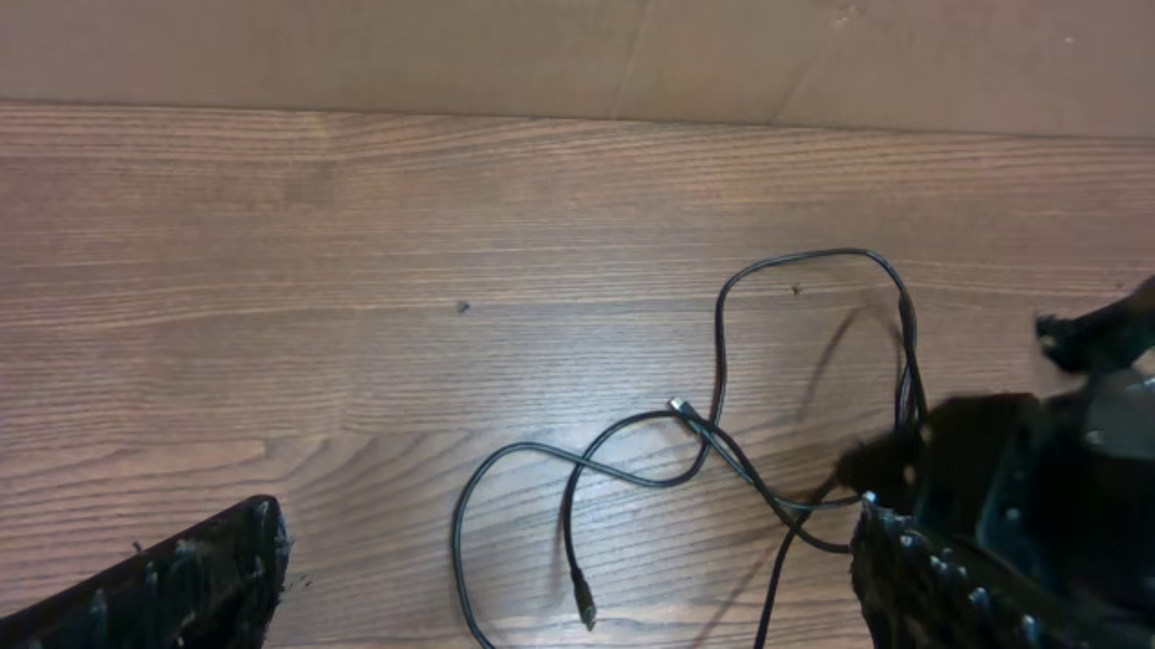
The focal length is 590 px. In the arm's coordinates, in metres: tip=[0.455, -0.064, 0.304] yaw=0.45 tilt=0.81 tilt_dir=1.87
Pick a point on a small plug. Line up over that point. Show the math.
Small plug: at (583, 595)
Where the gripper would land: (498, 532)
Gap right in the picture ≈ 0.057 m
Gap up in the picture ≈ -0.039 m
Picture right, in the arm's axes = (cos(yaw), sin(yaw)) = (cos(0.45), sin(0.45)) = (0.900, 0.435)
Picture up, in the arm's axes = (-sin(yaw), cos(yaw)) = (-0.435, 0.900)
Move = gap right × picture right + gap up × picture up = 0.057 × (0.900, 0.435) + (-0.039) × (-0.435, 0.900) = (0.068, -0.010) m
Target = tip + move = (0.455, -0.064) + (0.068, -0.010) = (0.523, -0.074) m
Distance to move = √(0.068² + (-0.010)²) = 0.069 m
Lined up already (within 0.02 m)? 0.069 ≥ 0.02, so no
